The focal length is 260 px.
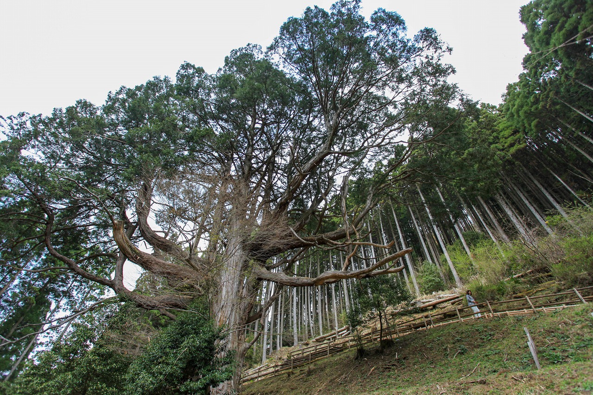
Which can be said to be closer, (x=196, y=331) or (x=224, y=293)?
(x=196, y=331)

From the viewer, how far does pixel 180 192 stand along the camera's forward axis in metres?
6.56

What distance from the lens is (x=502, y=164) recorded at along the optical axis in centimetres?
1599

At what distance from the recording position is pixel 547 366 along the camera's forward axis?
4531 mm

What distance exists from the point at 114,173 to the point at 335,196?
7.93m

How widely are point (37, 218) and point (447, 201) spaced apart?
44.1 ft

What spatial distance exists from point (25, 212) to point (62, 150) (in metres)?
2.02

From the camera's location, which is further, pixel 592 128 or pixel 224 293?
pixel 592 128

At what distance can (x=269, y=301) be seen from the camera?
8.46 meters

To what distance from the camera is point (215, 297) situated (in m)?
6.52

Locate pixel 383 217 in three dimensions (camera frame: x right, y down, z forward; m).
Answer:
(6.95, 1.63, 20.73)

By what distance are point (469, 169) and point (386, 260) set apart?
5.09 meters

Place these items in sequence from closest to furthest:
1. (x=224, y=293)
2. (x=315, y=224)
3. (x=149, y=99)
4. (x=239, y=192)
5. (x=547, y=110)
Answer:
(x=224, y=293) < (x=239, y=192) < (x=149, y=99) < (x=315, y=224) < (x=547, y=110)

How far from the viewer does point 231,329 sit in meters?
6.11

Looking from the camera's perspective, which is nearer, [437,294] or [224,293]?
[224,293]

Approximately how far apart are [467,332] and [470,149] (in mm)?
5615

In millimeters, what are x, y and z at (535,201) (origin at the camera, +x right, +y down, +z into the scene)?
(16147, 251, 17516)

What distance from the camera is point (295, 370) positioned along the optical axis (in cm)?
1102

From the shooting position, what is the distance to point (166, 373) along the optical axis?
4777 millimetres

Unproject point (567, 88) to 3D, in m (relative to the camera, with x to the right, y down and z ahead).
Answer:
(13.06, -5.24, 12.48)

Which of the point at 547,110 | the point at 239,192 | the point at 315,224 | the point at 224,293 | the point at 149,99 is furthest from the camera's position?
the point at 547,110

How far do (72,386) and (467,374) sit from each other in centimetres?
828

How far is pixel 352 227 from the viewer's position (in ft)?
22.5
